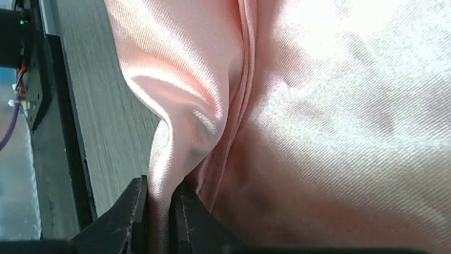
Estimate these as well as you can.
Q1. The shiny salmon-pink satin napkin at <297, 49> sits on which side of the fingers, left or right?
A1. Right.

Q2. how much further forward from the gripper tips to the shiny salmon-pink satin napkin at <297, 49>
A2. 0.6 centimetres.

